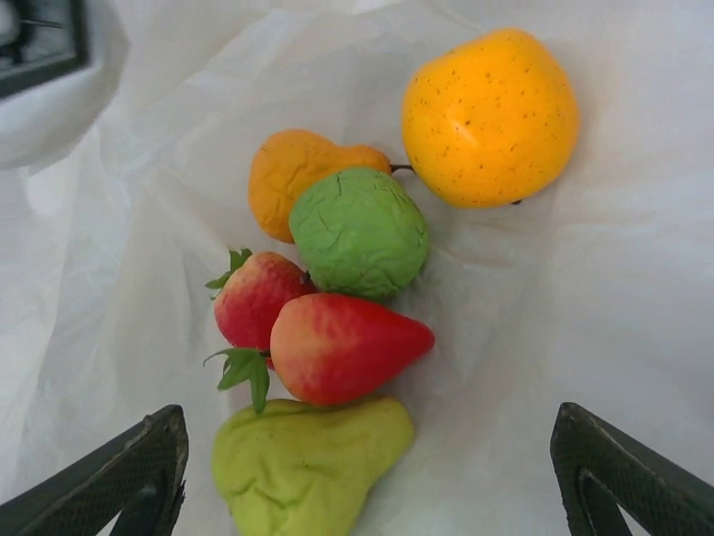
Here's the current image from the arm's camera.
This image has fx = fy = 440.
Question: If the yellow-orange citrus near (x=489, y=117) were shoved straight toward the green pear near (x=307, y=460), which way would it slide in the camera's view, left or right?
Answer: left

Question: Is the claim 'the yellow-orange citrus near (x=489, y=117) is not on the left side of the photo' correct?
Answer: yes

Question: Rotating the image by a half turn, which half holds the plastic bag near (x=625, y=279), right or left?
Answer: left

